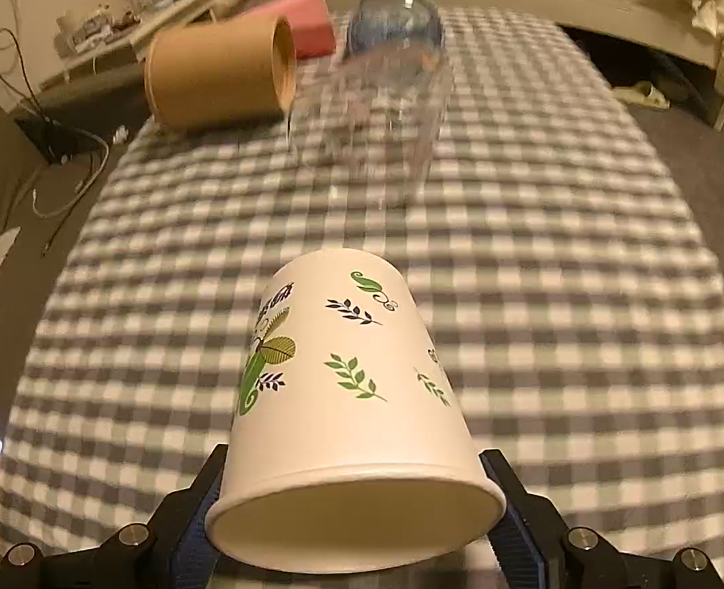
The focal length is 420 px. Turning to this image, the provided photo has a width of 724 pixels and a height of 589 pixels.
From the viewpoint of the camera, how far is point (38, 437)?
15.9cm

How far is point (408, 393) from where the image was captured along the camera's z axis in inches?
3.27

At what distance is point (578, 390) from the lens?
14.4cm

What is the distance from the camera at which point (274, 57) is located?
0.23m

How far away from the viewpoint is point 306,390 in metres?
0.08

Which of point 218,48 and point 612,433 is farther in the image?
point 218,48

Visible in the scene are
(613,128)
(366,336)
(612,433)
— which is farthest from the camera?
(613,128)

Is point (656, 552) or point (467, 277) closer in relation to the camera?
point (656, 552)

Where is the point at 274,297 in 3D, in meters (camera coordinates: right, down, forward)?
(-0.025, 0.001, 0.116)

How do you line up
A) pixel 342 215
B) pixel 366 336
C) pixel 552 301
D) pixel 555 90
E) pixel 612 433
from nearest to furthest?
pixel 366 336 → pixel 612 433 → pixel 552 301 → pixel 342 215 → pixel 555 90

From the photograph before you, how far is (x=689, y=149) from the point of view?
0.99 meters

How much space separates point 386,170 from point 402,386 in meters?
0.17

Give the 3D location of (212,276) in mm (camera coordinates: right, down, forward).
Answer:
(-75, -10, 200)

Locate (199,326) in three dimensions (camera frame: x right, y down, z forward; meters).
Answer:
(-0.076, 0.014, 0.184)

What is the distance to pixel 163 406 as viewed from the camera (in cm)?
16.3

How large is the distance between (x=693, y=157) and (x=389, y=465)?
1.47m

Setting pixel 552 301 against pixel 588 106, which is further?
pixel 588 106

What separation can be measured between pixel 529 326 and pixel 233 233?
0.15 metres

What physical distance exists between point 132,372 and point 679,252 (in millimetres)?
285

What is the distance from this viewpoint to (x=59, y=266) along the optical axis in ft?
1.79

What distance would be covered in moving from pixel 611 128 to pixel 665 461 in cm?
22.1

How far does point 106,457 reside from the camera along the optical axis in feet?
0.50

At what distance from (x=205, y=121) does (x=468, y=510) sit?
0.28 meters
